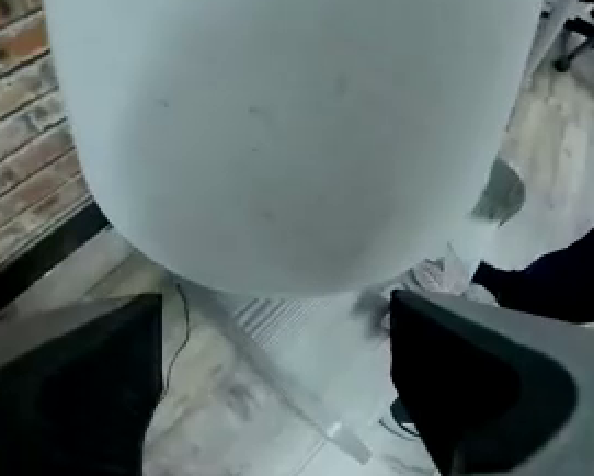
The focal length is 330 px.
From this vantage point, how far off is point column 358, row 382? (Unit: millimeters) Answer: 298 mm
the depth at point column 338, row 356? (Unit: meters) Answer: 0.306 m
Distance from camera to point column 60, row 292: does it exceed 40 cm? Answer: Yep
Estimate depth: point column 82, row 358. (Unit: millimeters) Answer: 57 mm
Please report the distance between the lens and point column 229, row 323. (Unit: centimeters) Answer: 30.4 cm
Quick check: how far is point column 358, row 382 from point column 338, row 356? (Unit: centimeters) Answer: 2.8 cm
